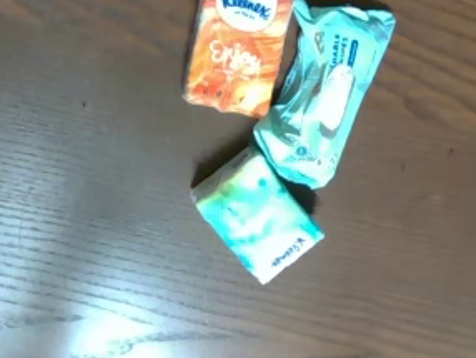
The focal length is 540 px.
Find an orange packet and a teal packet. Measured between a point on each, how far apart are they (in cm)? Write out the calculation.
Orange packet: at (247, 12), depth ≈ 31.1 cm
Teal packet: at (347, 32), depth ≈ 32.3 cm
Difference across the image ≈ 6.1 cm
Depth difference = 32.3 - 31.1 = 1.2 cm
Total distance = sqrt(difference across the image^2 + depth difference^2) = sqrt(6.1^2 + 1.2^2) = 6.2 cm
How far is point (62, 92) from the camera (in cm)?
32.9
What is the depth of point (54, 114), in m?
0.33
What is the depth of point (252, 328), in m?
0.38
